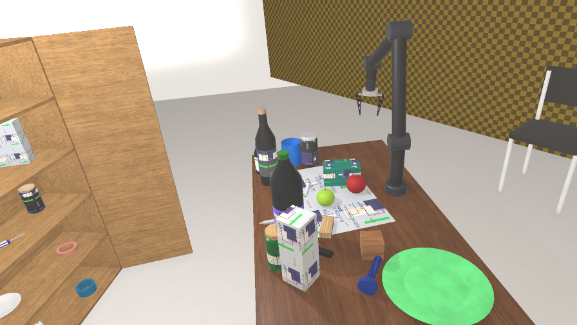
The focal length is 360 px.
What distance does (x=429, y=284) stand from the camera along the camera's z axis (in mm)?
908

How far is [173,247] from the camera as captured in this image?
2313 millimetres

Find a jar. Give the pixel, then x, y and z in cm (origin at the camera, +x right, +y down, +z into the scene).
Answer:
(309,149), at (8.5, -5.3, 146.3)

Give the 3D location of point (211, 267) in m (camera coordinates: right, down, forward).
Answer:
(-0.475, 0.650, 2.232)

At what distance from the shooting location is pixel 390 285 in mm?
902

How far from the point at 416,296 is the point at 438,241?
23.1cm

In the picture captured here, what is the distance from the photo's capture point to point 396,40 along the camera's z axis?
1.10 m

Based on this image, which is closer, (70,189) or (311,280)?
(311,280)

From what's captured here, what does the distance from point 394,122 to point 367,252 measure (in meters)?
0.44

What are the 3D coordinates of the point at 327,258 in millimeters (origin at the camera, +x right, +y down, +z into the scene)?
(110, 271, 1025)

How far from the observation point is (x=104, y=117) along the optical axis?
1.87 metres

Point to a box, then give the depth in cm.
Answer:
[339, 171], 132.9 cm

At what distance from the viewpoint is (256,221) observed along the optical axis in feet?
3.96

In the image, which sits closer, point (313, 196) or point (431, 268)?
point (431, 268)

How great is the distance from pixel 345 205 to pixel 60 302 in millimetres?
1826

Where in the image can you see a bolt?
[369, 281]

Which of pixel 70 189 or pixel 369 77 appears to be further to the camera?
pixel 70 189

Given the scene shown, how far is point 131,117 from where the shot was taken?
74.79 inches

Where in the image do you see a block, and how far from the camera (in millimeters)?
(325,252), 1030 millimeters

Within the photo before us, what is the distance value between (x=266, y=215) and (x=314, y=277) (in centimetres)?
33.9

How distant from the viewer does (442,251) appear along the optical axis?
38.96 inches
